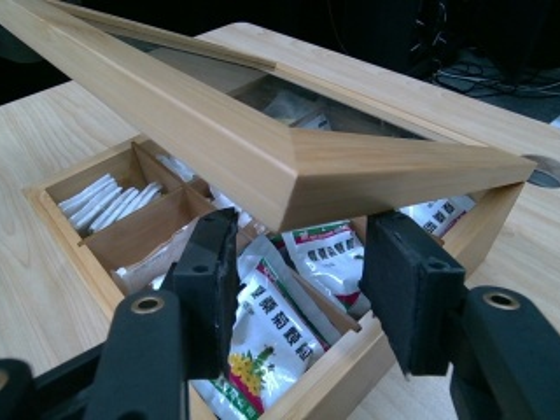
[request] From where the camera is, is the spot at (224, 303) the more distant one compared to the sachets at pixel (277, 329)?
1. Yes 2. No
[reply] 2. No
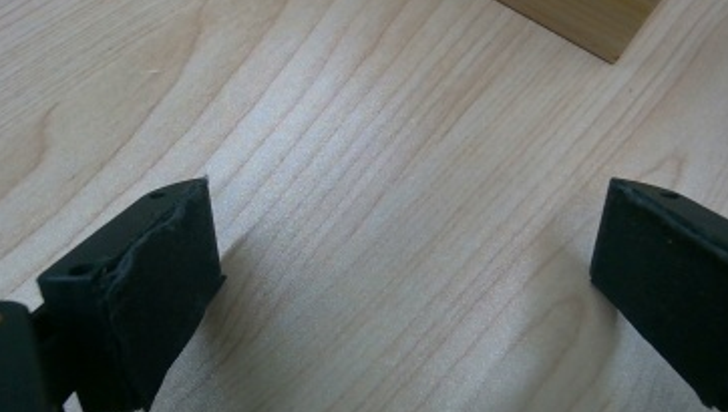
[request] From where the camera is, is the spot at (459, 386) the more distant one compared to the spot at (395, 33)?
1. Yes 2. No
[reply] 2. No
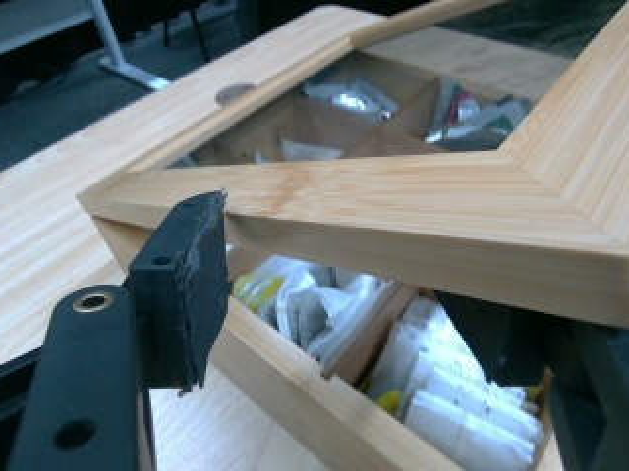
[request] From where the camera is, is the spot at (360, 448) the more distant one compared to the lid at pixel (433, 214)?
1. No 2. Yes
[reply] 2. Yes
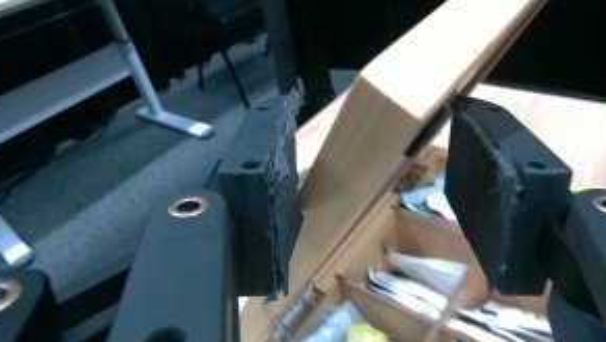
[request] From where the camera is, is the wooden lid at pixel (443, 52) the more distant one compared to the spot at (88, 9)?
1. No 2. Yes
[reply] 1. No
